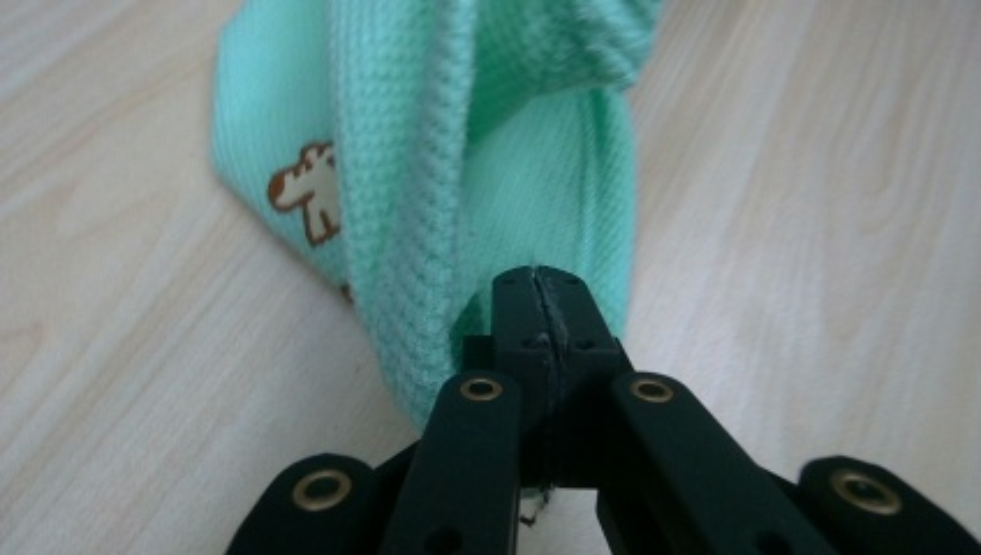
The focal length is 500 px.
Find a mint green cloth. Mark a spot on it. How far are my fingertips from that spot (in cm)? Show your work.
Where the fingertips would meet: pixel (533, 311), depth ≈ 11.4 cm
Mint green cloth: pixel (424, 139), depth ≈ 9.2 cm
Ahead = object depth - fingertip depth = 9.2 - 11.4 = -2.2 cm
Right of the fingertips ≈ -2.2 cm
Down from the fingertips ≈ -3.3 cm
Straight-line distance = √(ahead² + right² + down²) = √((-2.2)² + (-2.2)² + (-3.3)²) = 4.5 cm
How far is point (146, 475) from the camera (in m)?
0.104
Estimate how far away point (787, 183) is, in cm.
14.9
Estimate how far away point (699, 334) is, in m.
0.129
